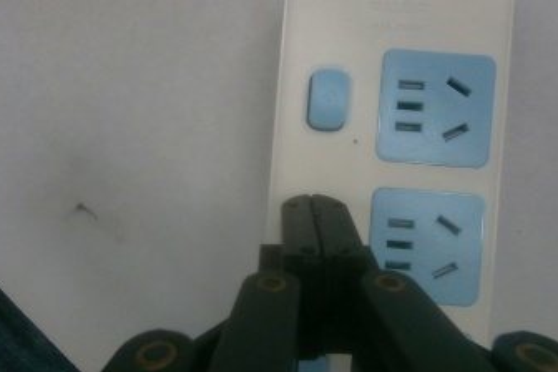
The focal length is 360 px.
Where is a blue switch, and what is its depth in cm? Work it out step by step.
Position in the image: (326, 100)
Edge pixels: (328, 68), (328, 130)
Apparent size = 130 - 68 = 62 px
Actual size: about 1.8 cm
Depth = focal length * actual size / apparent size = 360 * 1.8 / 62 = 10.5 cm
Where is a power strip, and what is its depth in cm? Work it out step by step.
Position in the image: (392, 108)
Edge pixels: (272, 156), (499, 172)
Apparent size = sqrt((499 - 272)^2 + (172 - 156)^2) = 228 px
Actual size: about 6.9 cm
Depth = focal length * actual size / apparent size = 360 * 6.9 / 228 = 10.9 cm
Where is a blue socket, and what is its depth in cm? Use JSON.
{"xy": [427, 244], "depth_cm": 10.8}
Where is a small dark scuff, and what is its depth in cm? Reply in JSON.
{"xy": [82, 210], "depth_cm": 14.1}
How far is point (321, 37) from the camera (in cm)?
10.9
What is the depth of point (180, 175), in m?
0.140
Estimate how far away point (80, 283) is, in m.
0.141
